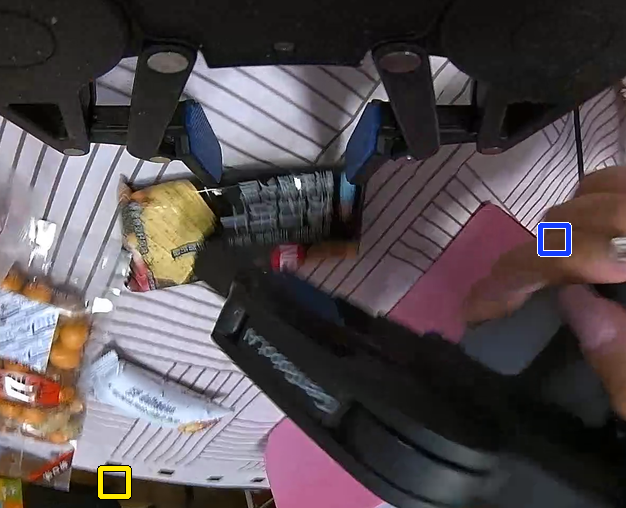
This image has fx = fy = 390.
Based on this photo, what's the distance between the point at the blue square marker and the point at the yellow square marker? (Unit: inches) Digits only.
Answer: 59.1
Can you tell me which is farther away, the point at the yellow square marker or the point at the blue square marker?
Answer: point at the yellow square marker
